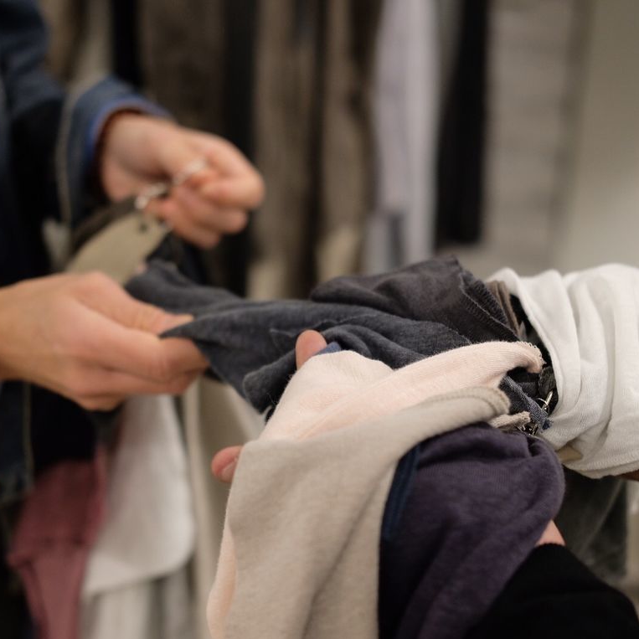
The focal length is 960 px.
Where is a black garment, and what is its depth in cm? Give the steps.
Location: (342, 320)
Edge pixels: (127, 287), (513, 336)
Apparent span = √((513 - 127)² + (336 - 287)²) = 389 px
Physical span ≈ 26.7 cm
Depth = focal length · physical span / apparent span = 960 · 26.7 / 389 = 65.9 cm
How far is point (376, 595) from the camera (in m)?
0.528
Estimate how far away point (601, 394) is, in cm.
60.6
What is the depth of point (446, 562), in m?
0.521
